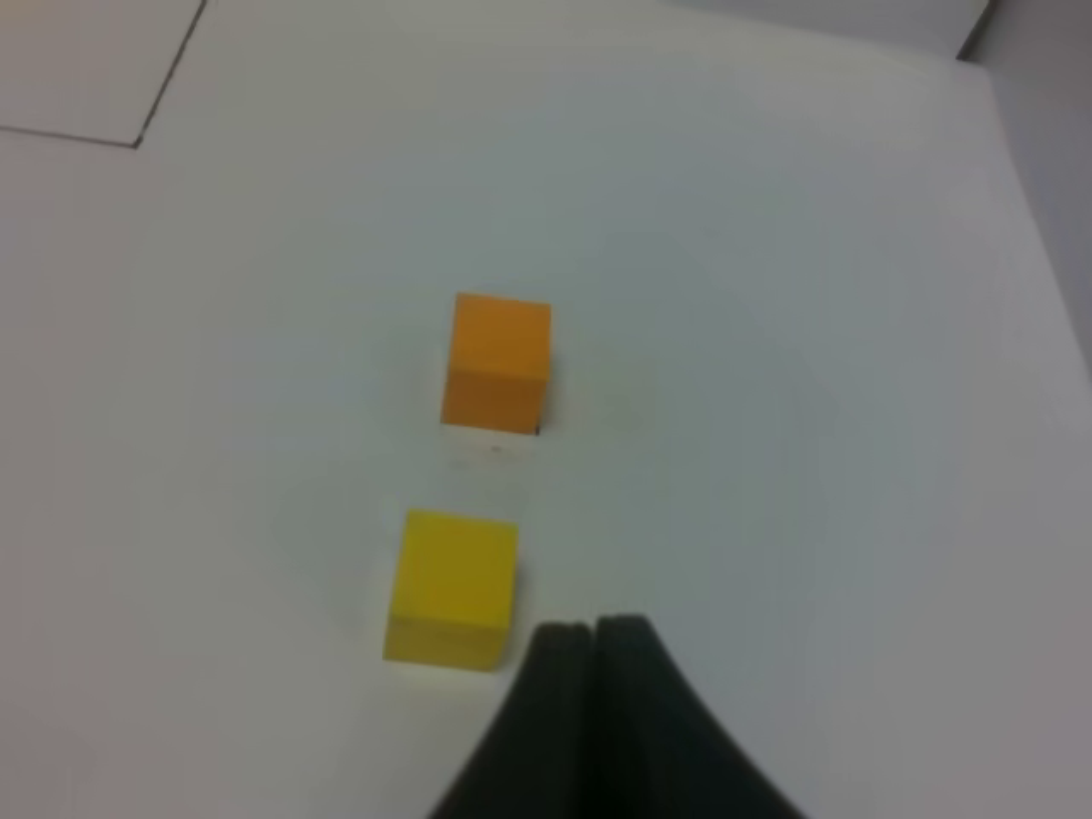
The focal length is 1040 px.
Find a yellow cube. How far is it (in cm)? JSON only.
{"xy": [449, 618], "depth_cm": 35.2}
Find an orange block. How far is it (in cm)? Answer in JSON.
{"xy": [499, 365], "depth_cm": 41.6}
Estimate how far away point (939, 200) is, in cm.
61.5
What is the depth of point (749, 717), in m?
0.389
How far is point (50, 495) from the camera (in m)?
0.388
